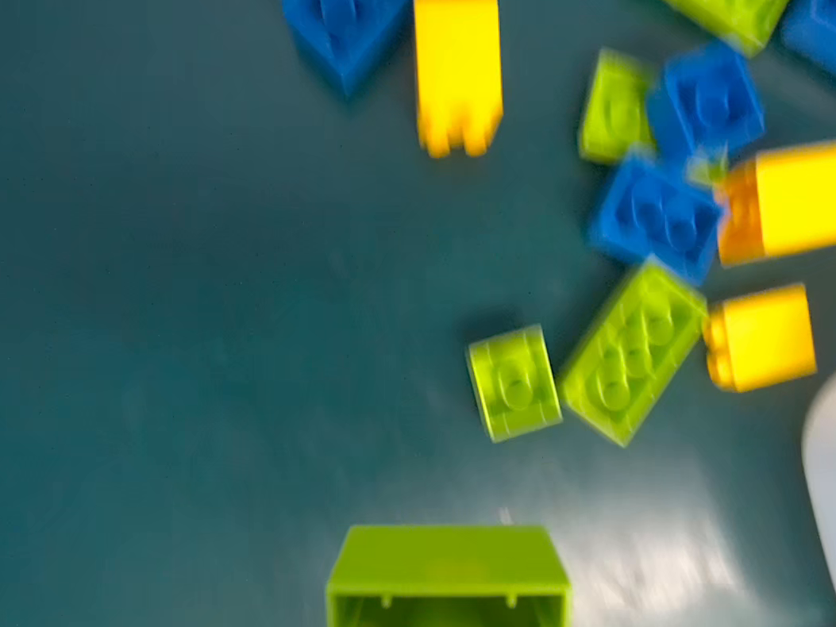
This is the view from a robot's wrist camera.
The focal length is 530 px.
**Would the centre of the photo get closer to the small green brick at (645, 333) if the small green brick at (645, 333) were nudged slightly rightward?
(A) yes
(B) no**
B

**Would a gripper moving from the small green brick at (645, 333) to the yellow brick at (460, 82) need to go leftward in the frame?
(A) yes
(B) no**
A

